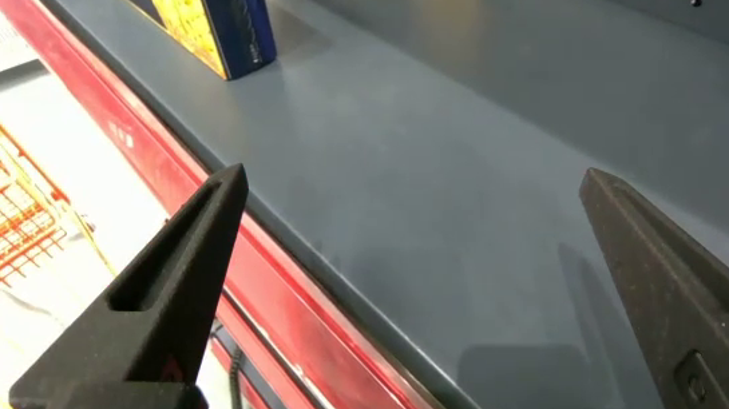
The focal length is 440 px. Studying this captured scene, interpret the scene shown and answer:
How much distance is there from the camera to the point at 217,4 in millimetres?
213

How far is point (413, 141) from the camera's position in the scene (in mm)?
206

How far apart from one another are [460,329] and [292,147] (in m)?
0.112

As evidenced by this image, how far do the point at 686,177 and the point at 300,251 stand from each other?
0.172 m

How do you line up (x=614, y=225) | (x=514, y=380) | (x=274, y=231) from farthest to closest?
1. (x=274, y=231)
2. (x=514, y=380)
3. (x=614, y=225)

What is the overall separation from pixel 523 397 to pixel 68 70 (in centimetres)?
32.0

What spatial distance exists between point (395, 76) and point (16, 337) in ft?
4.211

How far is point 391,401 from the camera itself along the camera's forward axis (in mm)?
144

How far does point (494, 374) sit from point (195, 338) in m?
0.093

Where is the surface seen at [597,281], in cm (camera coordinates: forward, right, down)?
(15.6, 8.5, 2.8)

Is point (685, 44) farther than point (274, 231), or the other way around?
point (685, 44)

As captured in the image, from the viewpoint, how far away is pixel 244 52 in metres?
0.236

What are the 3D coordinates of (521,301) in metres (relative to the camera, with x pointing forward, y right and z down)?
(0.152, 0.055, 0.034)

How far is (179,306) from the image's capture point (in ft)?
0.270

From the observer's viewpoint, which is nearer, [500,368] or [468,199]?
[500,368]

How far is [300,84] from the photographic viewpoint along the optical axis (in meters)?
0.237

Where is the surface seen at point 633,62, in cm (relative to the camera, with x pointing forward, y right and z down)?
(24.4, 15.7, -8.3)

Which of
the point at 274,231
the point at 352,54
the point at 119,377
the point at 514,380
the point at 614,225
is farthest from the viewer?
the point at 352,54

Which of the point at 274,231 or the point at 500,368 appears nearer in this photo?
the point at 500,368

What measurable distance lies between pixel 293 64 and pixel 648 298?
0.700 feet

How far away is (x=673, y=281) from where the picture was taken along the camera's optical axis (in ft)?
0.267

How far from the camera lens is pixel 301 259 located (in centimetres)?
17.1

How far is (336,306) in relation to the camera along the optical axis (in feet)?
0.515
